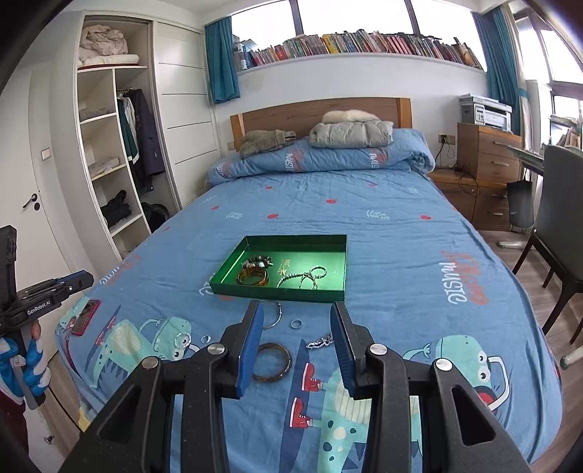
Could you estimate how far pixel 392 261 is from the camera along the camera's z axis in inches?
20.47

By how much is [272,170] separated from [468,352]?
1465mm

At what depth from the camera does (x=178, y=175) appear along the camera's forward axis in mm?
1521

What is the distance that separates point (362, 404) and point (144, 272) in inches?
29.12

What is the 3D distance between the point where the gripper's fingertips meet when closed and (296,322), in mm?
291

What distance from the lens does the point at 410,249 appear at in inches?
21.86

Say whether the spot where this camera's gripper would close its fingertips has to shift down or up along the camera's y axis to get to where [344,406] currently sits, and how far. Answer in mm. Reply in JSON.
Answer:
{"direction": "down", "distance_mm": 188}

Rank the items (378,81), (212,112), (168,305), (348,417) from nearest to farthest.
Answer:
(348,417), (168,305), (378,81), (212,112)

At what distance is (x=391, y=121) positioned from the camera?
1.484m

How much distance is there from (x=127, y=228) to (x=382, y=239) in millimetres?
1771

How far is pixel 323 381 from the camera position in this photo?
0.972 feet

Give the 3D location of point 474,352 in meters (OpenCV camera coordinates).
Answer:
(0.302, 0.178, 0.261)

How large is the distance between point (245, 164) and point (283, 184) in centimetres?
43.8

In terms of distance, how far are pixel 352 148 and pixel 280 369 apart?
133.3 centimetres

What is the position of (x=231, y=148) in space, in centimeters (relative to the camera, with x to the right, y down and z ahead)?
(-64.7, -98.3, 199.1)

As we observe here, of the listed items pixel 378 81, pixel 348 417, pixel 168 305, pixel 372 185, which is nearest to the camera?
pixel 348 417

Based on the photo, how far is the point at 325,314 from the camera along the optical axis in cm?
40.9

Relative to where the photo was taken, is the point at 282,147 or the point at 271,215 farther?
the point at 282,147

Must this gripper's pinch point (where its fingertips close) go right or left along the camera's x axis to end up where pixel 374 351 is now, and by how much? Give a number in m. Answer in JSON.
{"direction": "right", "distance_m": 0.028}

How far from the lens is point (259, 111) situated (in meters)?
1.701

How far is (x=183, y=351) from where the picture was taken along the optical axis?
37.0 centimetres

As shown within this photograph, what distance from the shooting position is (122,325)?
43.8 cm

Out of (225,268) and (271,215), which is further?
(271,215)

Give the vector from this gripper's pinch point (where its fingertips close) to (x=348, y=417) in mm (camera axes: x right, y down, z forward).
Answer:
(69, 197, 110)

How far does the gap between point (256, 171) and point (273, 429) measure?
1.493 metres

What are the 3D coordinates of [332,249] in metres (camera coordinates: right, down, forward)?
(0.095, 0.004, 0.592)
